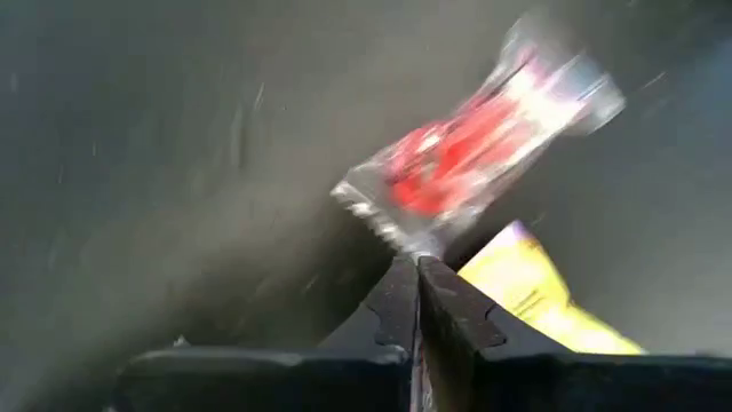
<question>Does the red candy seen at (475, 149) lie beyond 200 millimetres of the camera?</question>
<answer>no</answer>
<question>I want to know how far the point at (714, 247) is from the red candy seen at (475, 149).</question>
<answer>85 millimetres</answer>
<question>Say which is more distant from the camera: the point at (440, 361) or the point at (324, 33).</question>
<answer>the point at (324, 33)</answer>
